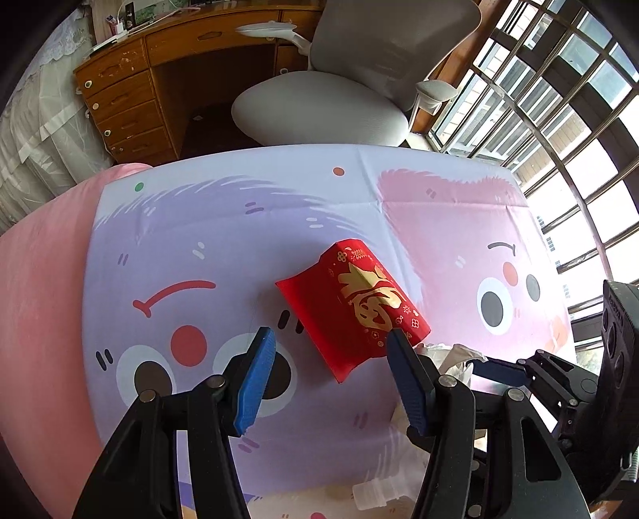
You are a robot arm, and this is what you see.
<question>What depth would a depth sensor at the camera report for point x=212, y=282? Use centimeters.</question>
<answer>18.5</answer>
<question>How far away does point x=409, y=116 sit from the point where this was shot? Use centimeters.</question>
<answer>64.3</answer>
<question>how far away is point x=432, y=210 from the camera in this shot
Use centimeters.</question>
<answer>25.8</answer>
